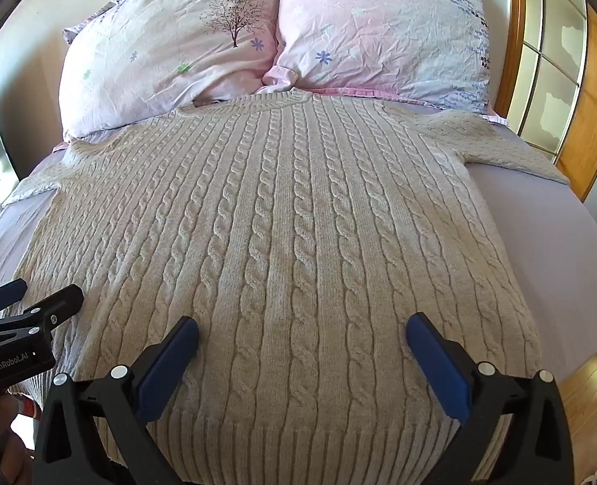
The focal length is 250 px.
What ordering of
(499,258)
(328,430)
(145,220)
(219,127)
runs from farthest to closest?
(219,127) > (145,220) > (499,258) > (328,430)

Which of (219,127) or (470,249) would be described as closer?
(470,249)

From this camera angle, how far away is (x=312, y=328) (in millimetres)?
108

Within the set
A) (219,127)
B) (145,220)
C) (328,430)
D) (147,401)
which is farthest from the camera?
(219,127)

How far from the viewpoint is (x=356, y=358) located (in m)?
0.097

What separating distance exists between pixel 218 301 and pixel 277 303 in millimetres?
30

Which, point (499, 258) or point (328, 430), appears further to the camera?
point (499, 258)

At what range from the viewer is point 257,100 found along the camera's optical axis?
1.110 feet

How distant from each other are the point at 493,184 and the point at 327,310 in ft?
0.701

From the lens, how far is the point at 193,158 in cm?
22.1

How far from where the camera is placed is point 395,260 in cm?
13.1

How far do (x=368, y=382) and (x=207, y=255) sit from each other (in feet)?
0.354

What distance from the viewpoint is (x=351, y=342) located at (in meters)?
0.102

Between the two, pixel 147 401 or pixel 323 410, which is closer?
pixel 147 401

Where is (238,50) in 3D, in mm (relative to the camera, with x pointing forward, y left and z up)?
(322, 103, 324)

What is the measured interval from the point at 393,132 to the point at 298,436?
28.4 cm

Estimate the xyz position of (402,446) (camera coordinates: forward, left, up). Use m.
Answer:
(0.069, -0.041, -0.082)

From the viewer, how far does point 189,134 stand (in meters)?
0.269

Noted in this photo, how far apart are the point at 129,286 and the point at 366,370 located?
0.137 m

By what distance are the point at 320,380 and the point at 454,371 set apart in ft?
0.176

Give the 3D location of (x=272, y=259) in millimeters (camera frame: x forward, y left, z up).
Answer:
(135, 14, -9)

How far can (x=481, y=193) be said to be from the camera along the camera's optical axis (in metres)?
0.176

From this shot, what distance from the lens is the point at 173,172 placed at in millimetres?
205
